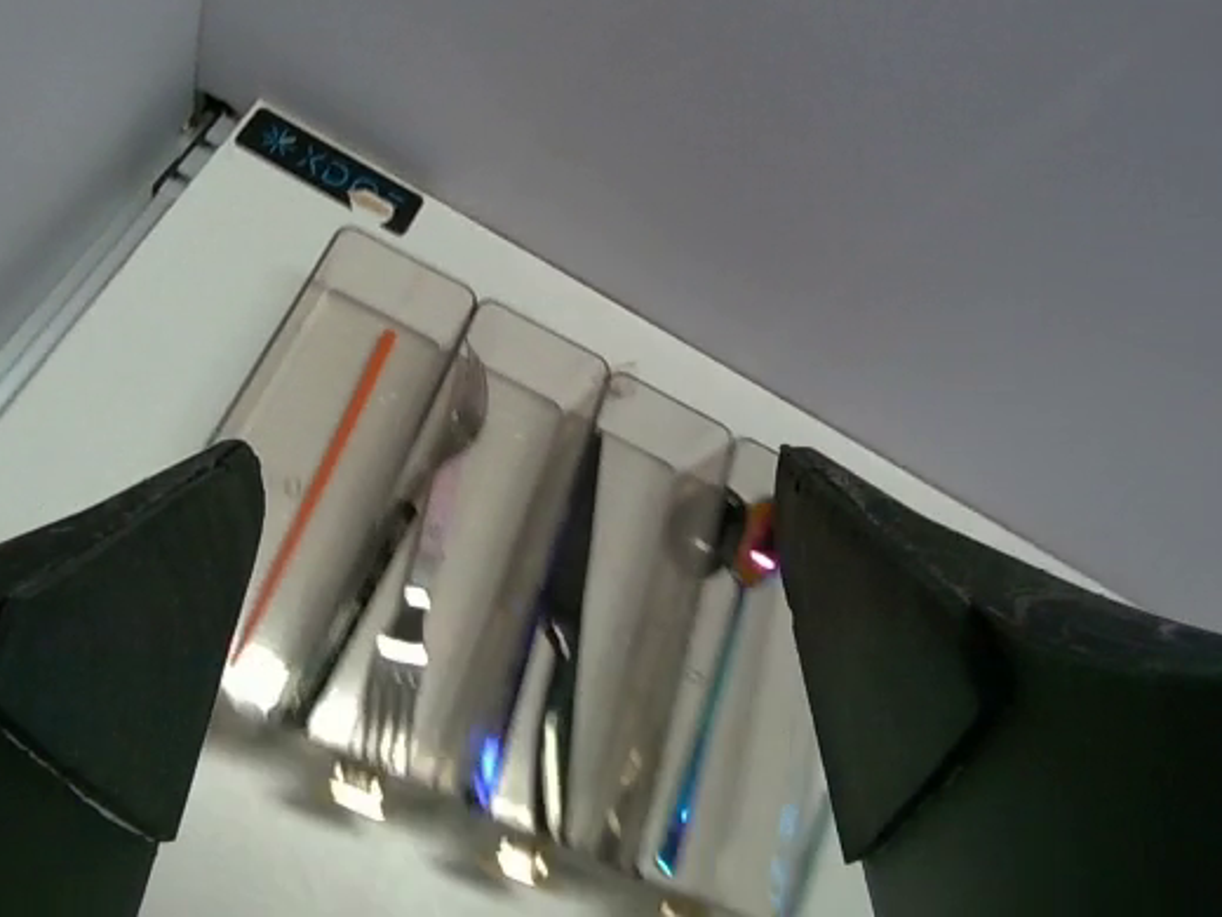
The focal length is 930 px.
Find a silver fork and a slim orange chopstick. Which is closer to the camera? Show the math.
Silver fork: at (393, 675), depth ≈ 43.3 cm
Slim orange chopstick: at (379, 358), depth ≈ 50.0 cm
Compare the depths: 43.3 < 50.0
Closer to the camera: silver fork
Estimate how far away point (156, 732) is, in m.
0.111
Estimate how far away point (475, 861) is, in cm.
41.3
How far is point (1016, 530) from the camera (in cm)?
63.3
